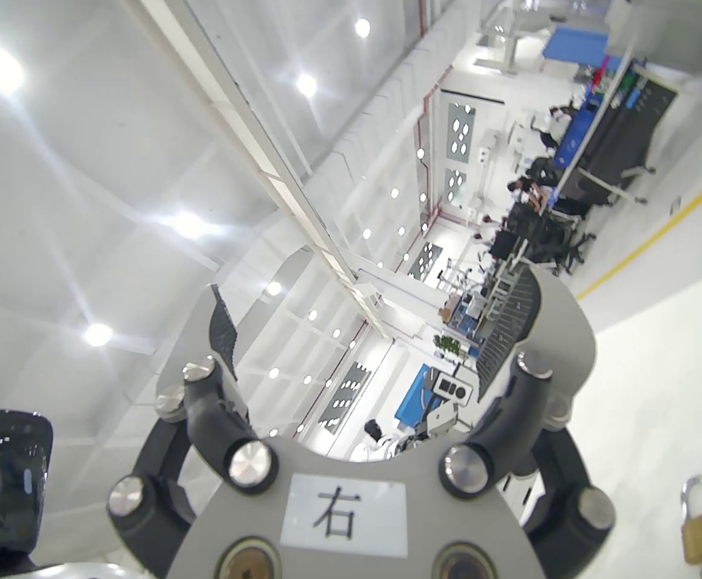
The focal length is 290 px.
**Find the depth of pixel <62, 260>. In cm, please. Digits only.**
232.9

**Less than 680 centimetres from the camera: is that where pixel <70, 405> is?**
yes

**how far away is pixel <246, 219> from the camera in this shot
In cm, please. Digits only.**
356.0

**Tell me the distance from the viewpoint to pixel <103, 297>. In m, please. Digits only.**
2.720

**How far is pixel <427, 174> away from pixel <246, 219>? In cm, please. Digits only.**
435.1

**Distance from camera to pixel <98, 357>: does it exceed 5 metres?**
no

